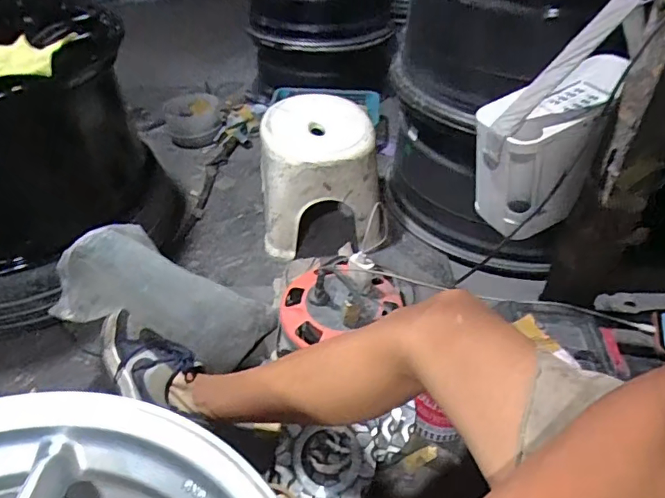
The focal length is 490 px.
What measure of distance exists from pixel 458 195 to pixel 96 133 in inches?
26.54

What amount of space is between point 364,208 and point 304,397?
17.85 inches

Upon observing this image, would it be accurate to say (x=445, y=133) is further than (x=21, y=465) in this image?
Yes

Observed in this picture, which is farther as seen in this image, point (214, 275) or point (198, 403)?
point (214, 275)

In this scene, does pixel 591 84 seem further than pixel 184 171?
No

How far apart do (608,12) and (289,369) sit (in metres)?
0.541

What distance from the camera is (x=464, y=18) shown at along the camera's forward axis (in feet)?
2.536

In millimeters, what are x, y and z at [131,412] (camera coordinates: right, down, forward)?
(-151, 123, 368)

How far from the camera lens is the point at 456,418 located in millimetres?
481

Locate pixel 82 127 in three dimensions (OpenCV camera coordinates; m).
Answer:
(-0.420, -0.204, 0.824)

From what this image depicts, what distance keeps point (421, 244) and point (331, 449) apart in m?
0.484

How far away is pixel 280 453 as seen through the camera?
0.676m

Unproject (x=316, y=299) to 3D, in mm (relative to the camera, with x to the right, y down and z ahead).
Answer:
(-26, 81, 784)

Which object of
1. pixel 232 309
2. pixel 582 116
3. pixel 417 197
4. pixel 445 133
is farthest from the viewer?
pixel 417 197

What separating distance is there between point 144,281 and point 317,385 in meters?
0.294

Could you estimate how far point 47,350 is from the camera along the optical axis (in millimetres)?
834

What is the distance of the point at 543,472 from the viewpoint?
0.360 meters

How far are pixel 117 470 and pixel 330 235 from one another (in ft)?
2.259

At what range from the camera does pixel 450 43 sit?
0.824 metres

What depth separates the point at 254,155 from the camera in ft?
3.927

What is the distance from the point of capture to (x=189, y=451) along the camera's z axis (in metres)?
0.357

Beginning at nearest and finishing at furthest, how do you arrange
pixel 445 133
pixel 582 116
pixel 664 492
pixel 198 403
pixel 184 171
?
pixel 664 492, pixel 582 116, pixel 198 403, pixel 445 133, pixel 184 171

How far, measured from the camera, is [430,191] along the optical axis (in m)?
0.993
